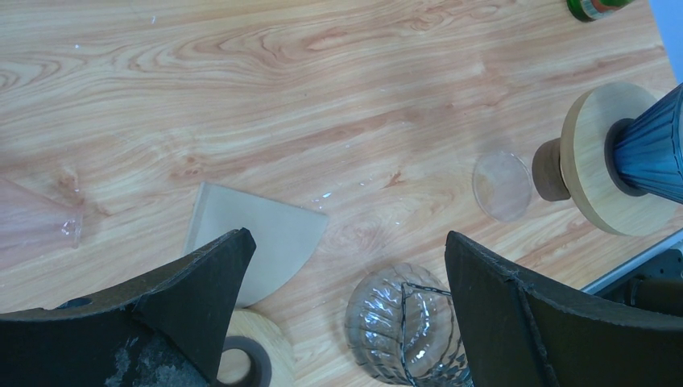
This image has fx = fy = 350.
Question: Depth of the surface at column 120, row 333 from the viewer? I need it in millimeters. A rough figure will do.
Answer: Approx. 66 millimeters.

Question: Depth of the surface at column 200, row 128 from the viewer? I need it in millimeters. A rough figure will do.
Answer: Approx. 308 millimeters.

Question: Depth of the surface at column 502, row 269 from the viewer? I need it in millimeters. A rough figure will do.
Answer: Approx. 100 millimeters.

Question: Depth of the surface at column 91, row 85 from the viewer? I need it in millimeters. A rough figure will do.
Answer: Approx. 285 millimeters.

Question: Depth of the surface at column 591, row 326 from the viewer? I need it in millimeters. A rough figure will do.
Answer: Approx. 62 millimeters.

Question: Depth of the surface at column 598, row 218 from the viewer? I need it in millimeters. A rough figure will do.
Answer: Approx. 250 millimeters.

